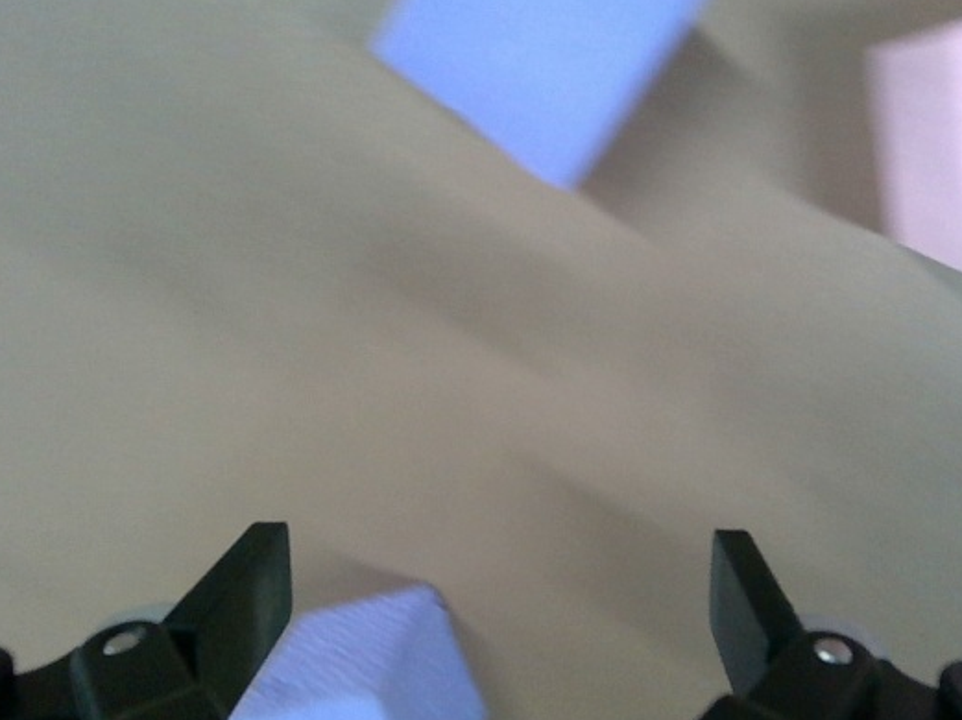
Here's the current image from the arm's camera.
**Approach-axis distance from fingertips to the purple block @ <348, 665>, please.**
Approx. 7.4 centimeters.

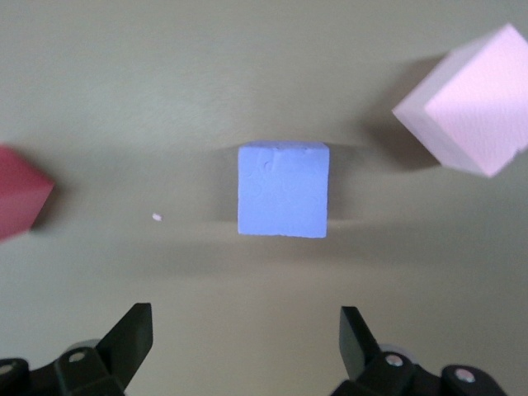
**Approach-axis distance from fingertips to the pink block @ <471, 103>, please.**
Approx. 2.4 centimeters.

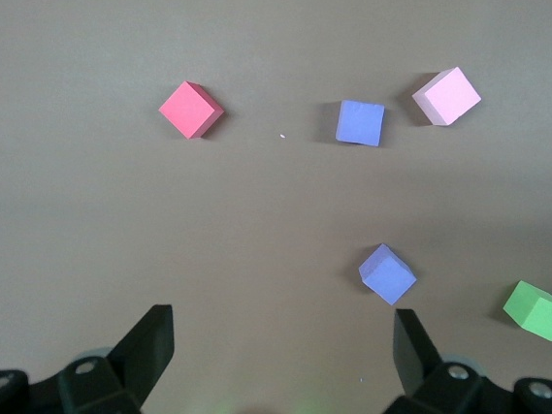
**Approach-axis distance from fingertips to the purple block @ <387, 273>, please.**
Approx. 40.3 centimeters.

